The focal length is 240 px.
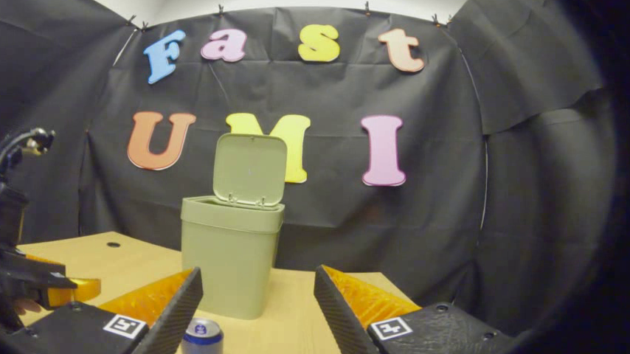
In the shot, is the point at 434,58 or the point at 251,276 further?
the point at 434,58

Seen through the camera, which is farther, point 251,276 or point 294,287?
point 294,287

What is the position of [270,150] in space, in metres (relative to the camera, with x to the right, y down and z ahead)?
(-0.113, -0.078, 0.592)

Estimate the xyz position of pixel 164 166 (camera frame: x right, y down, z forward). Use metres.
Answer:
(-0.608, -0.046, 0.819)

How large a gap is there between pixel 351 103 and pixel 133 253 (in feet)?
3.487

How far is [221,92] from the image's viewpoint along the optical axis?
0.906 metres

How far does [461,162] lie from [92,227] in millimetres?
1693

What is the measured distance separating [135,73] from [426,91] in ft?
4.525

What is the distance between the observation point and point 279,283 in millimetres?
666

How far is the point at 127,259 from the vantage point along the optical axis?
1.788ft

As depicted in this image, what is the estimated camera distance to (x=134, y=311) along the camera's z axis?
0.066m

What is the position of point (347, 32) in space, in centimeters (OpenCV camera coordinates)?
(19.9, -76.1, 91.3)

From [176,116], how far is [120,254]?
0.688 metres

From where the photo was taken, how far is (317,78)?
0.929 metres

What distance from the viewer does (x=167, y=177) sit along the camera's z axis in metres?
0.818

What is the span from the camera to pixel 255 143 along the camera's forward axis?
58.7 centimetres

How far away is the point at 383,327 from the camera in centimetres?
7.2

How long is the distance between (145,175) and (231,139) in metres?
0.534

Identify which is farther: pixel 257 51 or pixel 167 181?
pixel 257 51

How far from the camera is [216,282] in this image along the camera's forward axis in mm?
398

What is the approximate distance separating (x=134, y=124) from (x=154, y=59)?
416 millimetres
